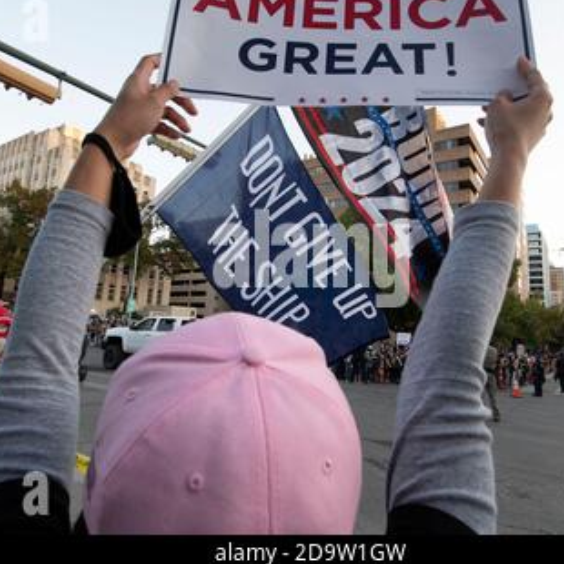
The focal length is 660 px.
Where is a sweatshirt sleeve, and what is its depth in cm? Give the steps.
Location: (453, 377)
Edges: (435, 508), (483, 202)
Span in the image = √((483 − 435)² + (508 − 202)²) = 310 px
Physical span ≈ 31.3 cm
Distance from the camera = focal length × physical span ÷ span in the image = 660 × 31.3 ÷ 310 = 66.6 cm
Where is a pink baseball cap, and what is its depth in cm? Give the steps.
Location: (226, 437)
Edges: (95, 448), (353, 426)
Span in the image = √((353 − 95)² + (448 − 426)²) = 259 px
Physical span ≈ 20.6 cm
Distance from the camera = focal length × physical span ÷ span in the image = 660 × 20.6 ÷ 259 = 52.5 cm
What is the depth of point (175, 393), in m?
0.53
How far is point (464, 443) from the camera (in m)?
0.65
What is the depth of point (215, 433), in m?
0.51
